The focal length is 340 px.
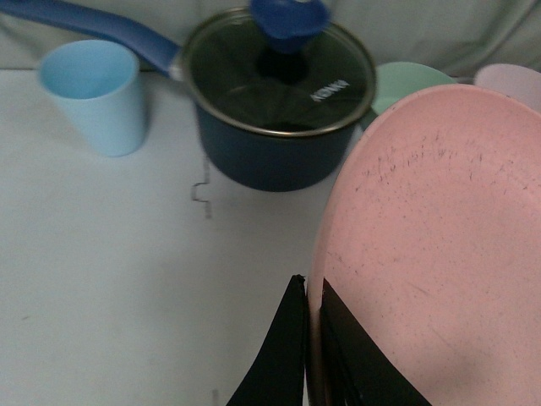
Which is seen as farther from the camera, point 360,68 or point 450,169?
point 360,68

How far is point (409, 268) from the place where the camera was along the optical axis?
0.131 m

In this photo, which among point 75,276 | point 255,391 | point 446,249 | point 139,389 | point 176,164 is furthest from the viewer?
point 176,164

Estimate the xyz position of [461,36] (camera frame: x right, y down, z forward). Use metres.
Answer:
(0.221, -0.198, 0.386)

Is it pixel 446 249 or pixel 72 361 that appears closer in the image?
pixel 446 249

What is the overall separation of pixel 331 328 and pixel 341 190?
0.038 m

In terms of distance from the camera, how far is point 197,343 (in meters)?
0.253

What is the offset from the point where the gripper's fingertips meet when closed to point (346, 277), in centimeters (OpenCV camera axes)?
(1.7, 0.3, 1.4)

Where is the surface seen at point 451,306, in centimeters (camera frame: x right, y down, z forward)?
(7.3, 4.0, 13.5)

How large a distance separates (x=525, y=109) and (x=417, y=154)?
0.207ft

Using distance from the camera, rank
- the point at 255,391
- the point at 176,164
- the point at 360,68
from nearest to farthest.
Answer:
the point at 255,391 < the point at 360,68 < the point at 176,164

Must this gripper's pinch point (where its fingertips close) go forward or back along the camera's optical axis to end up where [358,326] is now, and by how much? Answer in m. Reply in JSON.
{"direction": "back", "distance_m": 0.024}

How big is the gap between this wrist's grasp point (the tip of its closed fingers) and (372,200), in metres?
0.048

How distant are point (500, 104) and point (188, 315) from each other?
24.1cm

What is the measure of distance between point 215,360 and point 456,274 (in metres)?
0.181

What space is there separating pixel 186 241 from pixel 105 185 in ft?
0.327

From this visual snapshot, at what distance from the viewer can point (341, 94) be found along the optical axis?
0.276 m

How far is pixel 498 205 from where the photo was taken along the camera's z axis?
0.164 meters

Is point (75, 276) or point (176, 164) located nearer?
point (75, 276)

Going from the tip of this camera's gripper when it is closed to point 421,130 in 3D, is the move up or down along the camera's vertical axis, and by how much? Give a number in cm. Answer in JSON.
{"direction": "up", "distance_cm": 5.4}

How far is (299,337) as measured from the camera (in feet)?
0.241

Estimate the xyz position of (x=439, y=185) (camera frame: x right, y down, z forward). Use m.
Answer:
(0.076, -0.010, 0.151)

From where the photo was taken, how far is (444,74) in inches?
15.01

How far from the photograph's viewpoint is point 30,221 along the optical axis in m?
0.294

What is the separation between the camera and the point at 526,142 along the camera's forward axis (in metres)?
0.165

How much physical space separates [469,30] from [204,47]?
11.91 inches

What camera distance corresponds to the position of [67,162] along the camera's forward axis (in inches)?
12.91
